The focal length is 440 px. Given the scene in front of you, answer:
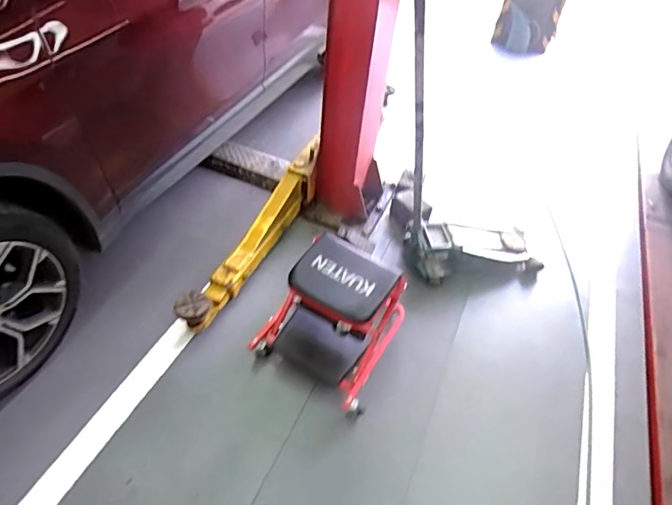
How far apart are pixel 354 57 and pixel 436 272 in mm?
983

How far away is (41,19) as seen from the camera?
1.324m

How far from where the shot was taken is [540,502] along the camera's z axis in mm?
1444

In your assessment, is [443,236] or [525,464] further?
[443,236]

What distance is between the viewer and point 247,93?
2295 mm

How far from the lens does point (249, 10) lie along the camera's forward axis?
7.058 ft

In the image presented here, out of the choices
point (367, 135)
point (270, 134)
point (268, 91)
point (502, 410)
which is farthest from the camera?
point (270, 134)

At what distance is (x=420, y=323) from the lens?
1837 mm

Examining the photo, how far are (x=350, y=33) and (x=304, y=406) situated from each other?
4.812ft

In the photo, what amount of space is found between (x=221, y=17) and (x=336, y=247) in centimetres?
131.7

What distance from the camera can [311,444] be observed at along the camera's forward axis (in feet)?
5.075

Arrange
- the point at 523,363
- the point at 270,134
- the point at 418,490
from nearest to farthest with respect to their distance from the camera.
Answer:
the point at 418,490 < the point at 523,363 < the point at 270,134

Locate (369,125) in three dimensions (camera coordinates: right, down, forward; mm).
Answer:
(152, -584, 2041)

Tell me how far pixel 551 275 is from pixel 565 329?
12.03 inches

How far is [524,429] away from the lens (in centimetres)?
159.8

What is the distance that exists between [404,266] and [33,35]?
5.160 ft

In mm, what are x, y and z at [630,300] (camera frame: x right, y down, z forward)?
(1508, 245, 2277)

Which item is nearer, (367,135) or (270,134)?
(367,135)

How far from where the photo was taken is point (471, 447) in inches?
60.35

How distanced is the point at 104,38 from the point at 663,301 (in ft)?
8.685

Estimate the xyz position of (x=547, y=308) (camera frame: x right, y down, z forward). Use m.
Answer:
(0.956, 0.254, 2.010)

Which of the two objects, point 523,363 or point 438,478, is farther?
point 523,363

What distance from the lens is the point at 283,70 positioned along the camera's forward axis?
258.1cm
